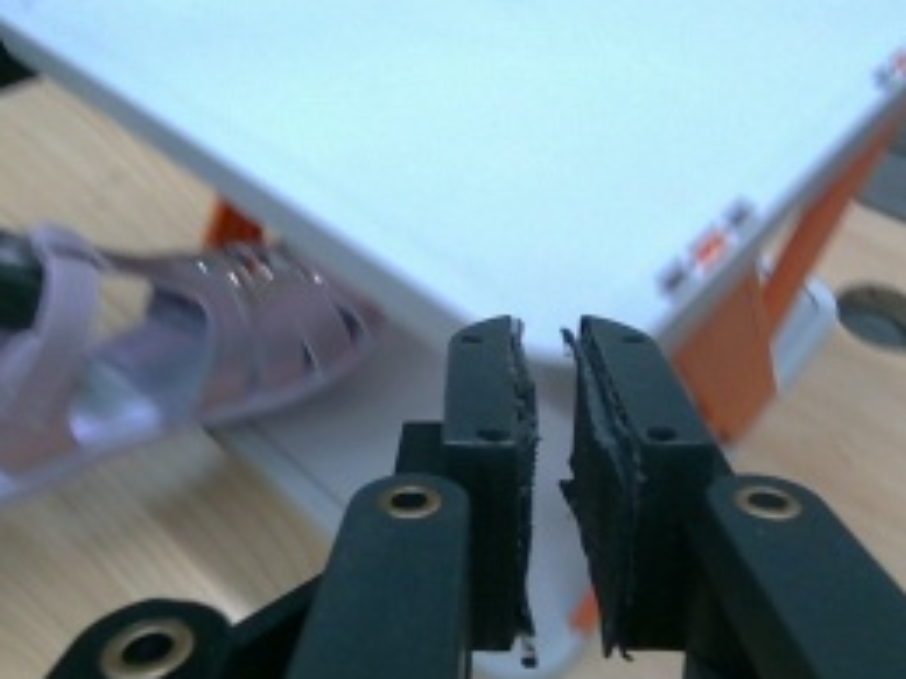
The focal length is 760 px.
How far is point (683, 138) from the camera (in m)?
0.19
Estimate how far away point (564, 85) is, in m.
0.20
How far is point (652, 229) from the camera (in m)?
0.16
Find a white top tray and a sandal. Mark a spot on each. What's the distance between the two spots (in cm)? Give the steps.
White top tray: pixel (526, 103), depth ~ 19.8 cm
Sandal: pixel (253, 330), depth ~ 27.1 cm
Gap across the image ~ 11.0 cm
Depth gap = 27.1 - 19.8 = 7.3 cm
Distance = sqrt(gap across the image**2 + depth gap**2) = sqrt(11.0**2 + 7.3**2) = 13.2 cm
